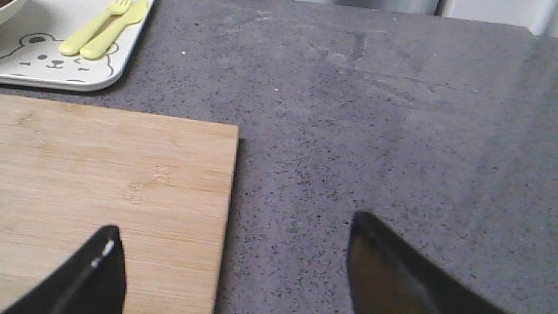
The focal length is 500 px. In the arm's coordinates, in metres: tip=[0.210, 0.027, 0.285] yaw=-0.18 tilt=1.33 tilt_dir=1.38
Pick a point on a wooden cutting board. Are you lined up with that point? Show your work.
Wooden cutting board: at (13, 177)
Spot straight below the gripper: below the image
Error right in the image: about -0.150 m
Error up in the image: about 0.195 m
Image right, in the arm's axes = (cos(yaw), sin(yaw)) = (cos(-0.18), sin(-0.18)) = (0.984, -0.179)
Image up, in the arm's axes = (-sin(yaw), cos(yaw)) = (0.179, 0.984)
Move = error right * image right + error up * image up = -0.150 * (0.984, -0.179) + 0.195 * (0.179, 0.984) = (-0.113, 0.219) m
Goal = tip + move = (0.210, 0.027) + (-0.113, 0.219) = (0.097, 0.246) m
Length of the move = sqrt((-0.113)^2 + 0.219^2) = 0.246 m
Lined up (within 0.02 m)? 0.246 >= 0.02, so no
